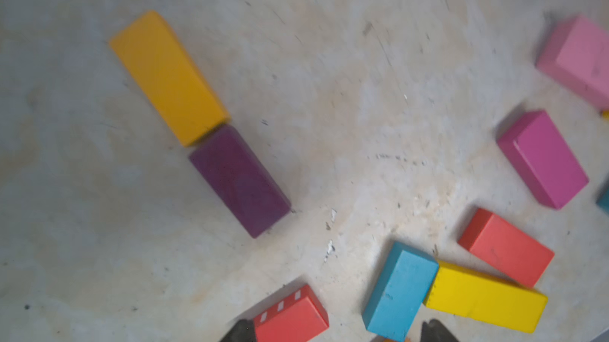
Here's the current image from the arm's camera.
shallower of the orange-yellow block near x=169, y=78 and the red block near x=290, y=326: orange-yellow block
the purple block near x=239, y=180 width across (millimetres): 30
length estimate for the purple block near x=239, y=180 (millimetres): 60
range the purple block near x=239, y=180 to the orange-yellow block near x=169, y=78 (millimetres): 61
